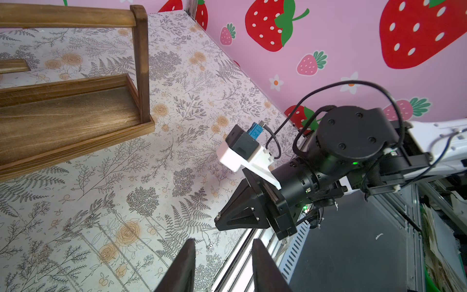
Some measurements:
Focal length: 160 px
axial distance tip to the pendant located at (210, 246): 17.0 centimetres
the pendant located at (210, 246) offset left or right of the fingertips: Left: 3.9 centimetres
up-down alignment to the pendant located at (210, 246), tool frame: Down: 24.7 centimetres
